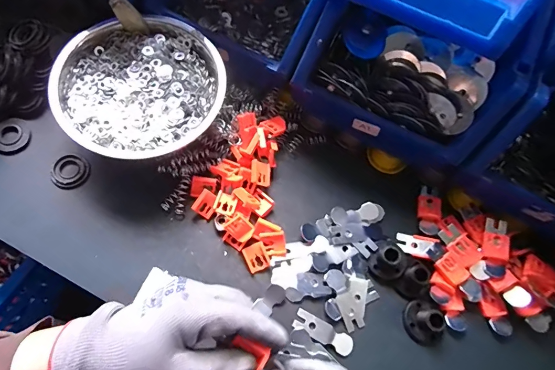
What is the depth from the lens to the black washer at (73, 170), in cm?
42.4
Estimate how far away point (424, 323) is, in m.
0.356
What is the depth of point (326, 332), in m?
0.368
